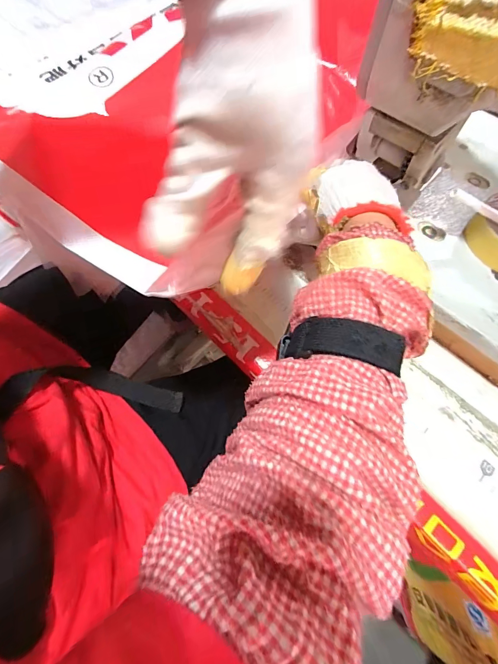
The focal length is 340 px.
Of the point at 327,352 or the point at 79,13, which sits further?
the point at 79,13

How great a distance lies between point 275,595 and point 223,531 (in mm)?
27

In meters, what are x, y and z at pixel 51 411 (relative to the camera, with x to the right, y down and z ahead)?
(-0.172, 0.064, 0.313)

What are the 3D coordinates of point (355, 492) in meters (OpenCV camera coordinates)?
(0.044, 0.063, 0.153)

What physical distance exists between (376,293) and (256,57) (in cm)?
13.1

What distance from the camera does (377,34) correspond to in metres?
0.22

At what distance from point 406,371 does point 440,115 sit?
218 millimetres

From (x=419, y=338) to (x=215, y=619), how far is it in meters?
0.17

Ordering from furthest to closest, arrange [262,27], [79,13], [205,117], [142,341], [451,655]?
[142,341] → [451,655] → [79,13] → [205,117] → [262,27]

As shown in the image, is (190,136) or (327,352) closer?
(190,136)

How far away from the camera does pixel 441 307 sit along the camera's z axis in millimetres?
293

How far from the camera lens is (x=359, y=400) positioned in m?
0.17

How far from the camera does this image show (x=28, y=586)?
0.19m

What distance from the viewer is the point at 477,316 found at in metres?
0.29

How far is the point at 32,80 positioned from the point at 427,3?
444 mm

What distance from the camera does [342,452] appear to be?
6.21 inches

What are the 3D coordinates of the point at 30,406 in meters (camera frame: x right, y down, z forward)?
(-0.186, 0.058, 0.307)

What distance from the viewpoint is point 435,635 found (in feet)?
2.02

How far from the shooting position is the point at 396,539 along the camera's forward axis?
0.15m

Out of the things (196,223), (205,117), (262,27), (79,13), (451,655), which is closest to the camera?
(262,27)

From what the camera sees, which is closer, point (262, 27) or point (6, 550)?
point (262, 27)

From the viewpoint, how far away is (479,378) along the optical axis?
0.33 metres

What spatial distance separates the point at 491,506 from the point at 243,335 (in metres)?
0.24
